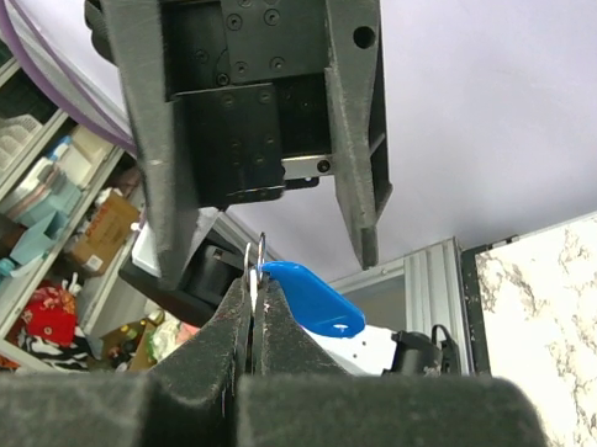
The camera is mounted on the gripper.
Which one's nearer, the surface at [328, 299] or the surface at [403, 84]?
the surface at [328, 299]

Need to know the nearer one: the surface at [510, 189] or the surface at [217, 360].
The surface at [217, 360] is closest.

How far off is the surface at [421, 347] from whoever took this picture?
About 22 inches from the camera.

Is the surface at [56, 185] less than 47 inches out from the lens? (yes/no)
no

